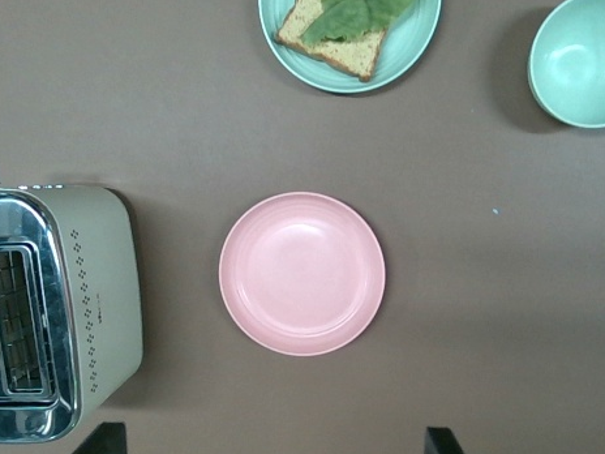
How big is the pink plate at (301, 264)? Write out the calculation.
Real size: about 19.9 cm
Edges: (219, 273), (383, 273)
Size in the image = 383 - 219 = 164 px
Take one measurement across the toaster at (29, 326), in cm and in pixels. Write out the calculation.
Real size: about 25.4 cm
Edges: (14, 187), (42, 441)
Size in the image = sqrt((42 - 14)^2 + (441 - 187)^2) = 256 px
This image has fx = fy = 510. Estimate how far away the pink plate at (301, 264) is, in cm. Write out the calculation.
Depth = focal length * real size / size in the image = 510 * 19.9 / 164 = 61.9 cm
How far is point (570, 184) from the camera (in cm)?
58.0
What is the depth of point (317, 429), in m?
0.656
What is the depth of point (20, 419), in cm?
50.4
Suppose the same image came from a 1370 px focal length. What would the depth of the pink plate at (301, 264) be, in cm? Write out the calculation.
Depth = focal length * real size / size in the image = 1370 * 19.9 / 164 = 166.2 cm
